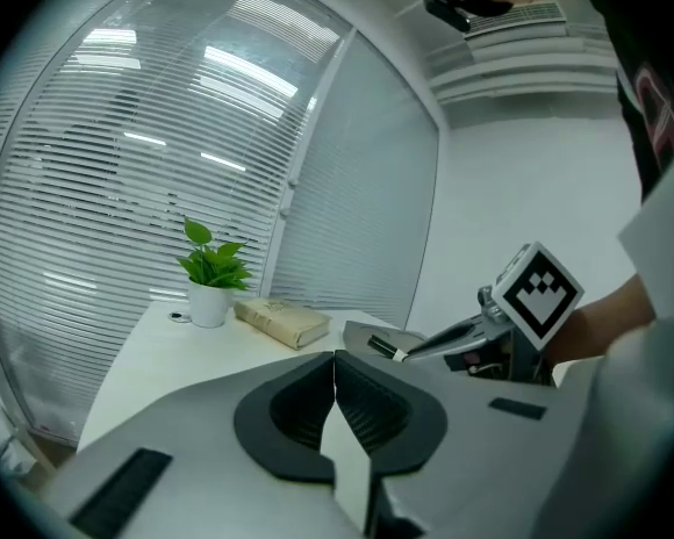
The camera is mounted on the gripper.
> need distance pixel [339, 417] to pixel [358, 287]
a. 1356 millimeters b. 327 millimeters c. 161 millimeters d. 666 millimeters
d
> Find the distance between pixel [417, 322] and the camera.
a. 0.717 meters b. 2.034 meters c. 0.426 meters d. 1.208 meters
d
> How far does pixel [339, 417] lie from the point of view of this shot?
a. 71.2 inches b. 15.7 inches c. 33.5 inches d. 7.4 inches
d
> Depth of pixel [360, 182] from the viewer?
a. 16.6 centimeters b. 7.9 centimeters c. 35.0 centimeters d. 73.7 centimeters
d
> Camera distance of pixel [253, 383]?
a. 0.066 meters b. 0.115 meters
a
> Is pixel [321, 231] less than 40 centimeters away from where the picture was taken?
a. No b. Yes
a
